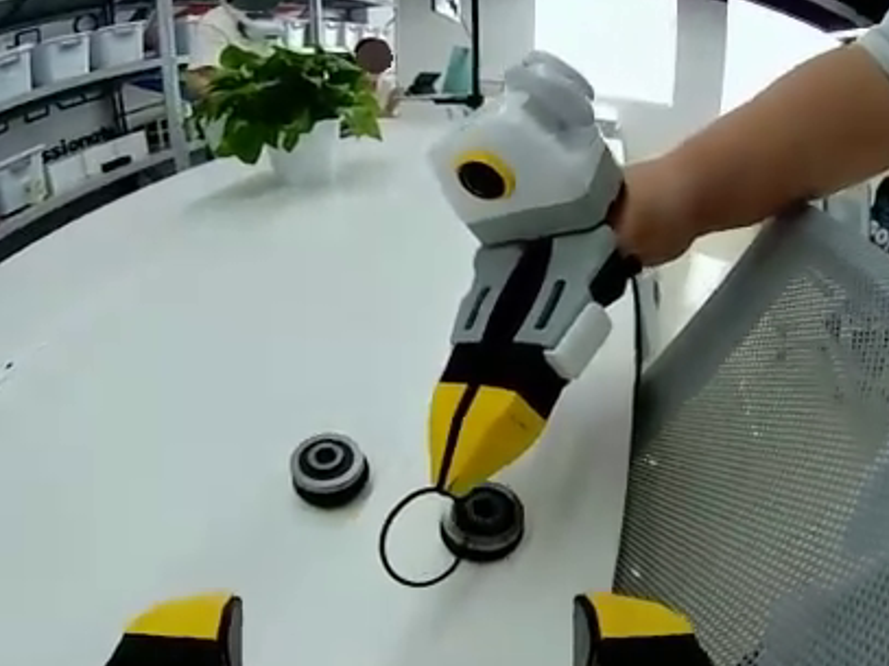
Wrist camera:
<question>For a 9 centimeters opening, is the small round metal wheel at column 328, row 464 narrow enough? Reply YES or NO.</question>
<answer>YES</answer>
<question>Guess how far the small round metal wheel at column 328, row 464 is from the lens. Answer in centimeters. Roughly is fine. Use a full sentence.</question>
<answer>The small round metal wheel at column 328, row 464 has a depth from the camera of 24 centimeters.</answer>
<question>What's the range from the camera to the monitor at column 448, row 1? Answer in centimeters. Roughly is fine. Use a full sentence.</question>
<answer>Along the camera's viewing axis, the monitor at column 448, row 1 is 153 centimeters out.</answer>
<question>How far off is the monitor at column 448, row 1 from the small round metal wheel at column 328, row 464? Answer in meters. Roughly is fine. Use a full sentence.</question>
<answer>The monitor at column 448, row 1 lies at a distance from the small round metal wheel at column 328, row 464 of about 2.21 meters.</answer>
